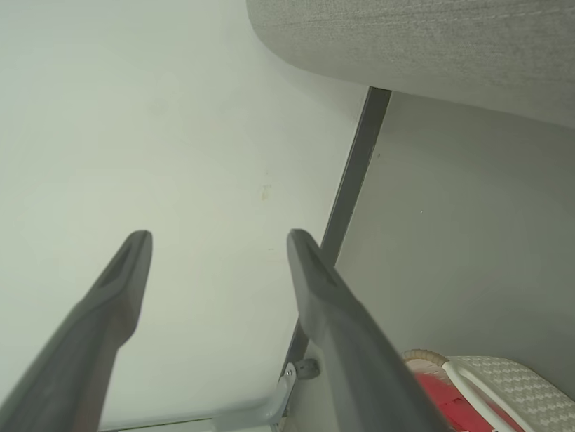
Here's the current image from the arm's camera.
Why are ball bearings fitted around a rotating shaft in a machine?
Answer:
They reduce friction so the shaft can turn smoothly while being supported.
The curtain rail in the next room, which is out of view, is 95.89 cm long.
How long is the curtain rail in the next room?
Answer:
The curtain rail is 95.89 cm long.
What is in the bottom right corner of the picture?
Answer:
It is a pale woven basket with something red inside it.
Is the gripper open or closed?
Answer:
The gripper is open, with a clear gap between its two fingers.
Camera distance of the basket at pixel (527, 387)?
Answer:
39 cm
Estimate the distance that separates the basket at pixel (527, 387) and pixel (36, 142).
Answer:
71 cm
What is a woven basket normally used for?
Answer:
It is normally used for holding, storing or carrying things.
